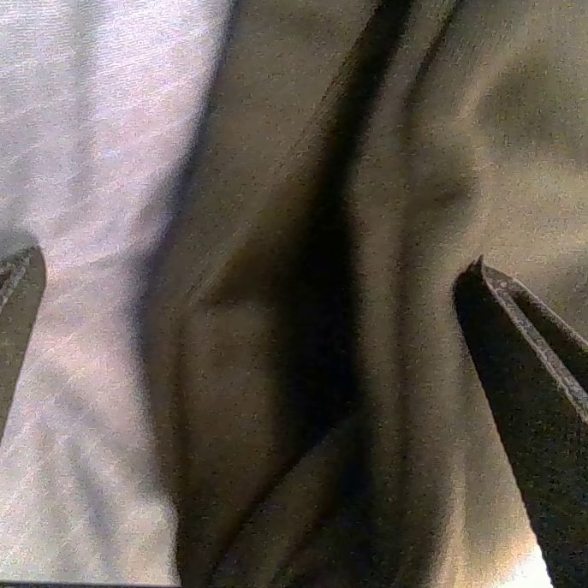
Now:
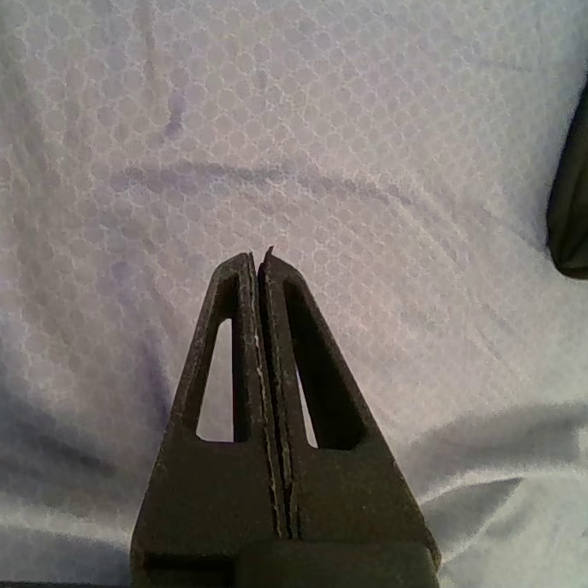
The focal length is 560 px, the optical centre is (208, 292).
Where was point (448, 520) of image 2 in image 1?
out of view
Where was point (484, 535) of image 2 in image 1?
out of view
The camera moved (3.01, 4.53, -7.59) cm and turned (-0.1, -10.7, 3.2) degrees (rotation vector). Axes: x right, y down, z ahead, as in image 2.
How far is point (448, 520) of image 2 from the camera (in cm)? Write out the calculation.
In image 1: out of view, so can't triangulate
Depth ≈ 29.5 cm
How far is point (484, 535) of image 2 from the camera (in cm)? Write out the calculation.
In image 1: out of view, so can't triangulate
Depth ≈ 32.4 cm
